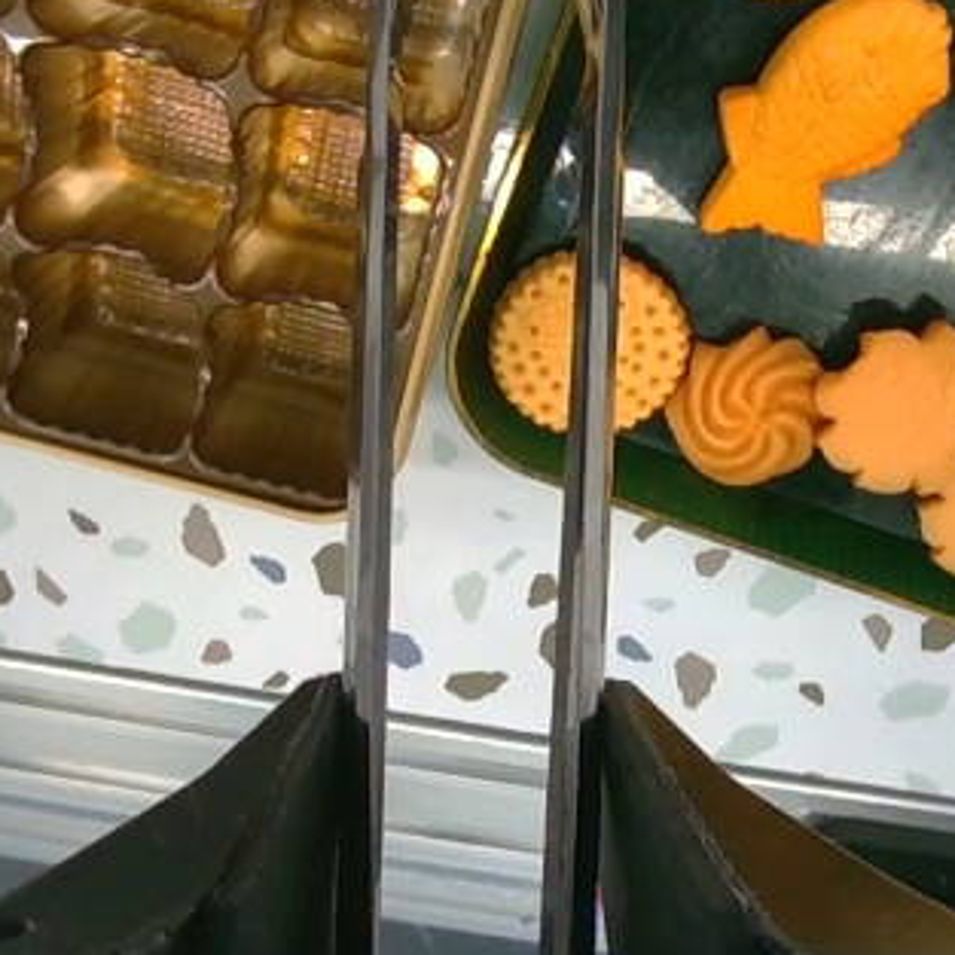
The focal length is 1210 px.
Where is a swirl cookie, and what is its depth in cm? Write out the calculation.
Position in the image: (745, 401)
Edges: (670, 402), (816, 411)
Size in pixels = √((816 − 670)² + (411 − 402)²) = 146 px
Real size ≈ 3.6 cm
Distance = focal length × real size / size in pixels = 1210 × 3.6 / 146 = 29.8 cm
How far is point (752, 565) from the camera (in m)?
0.340
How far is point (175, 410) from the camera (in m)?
0.287
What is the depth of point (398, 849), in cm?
40.9
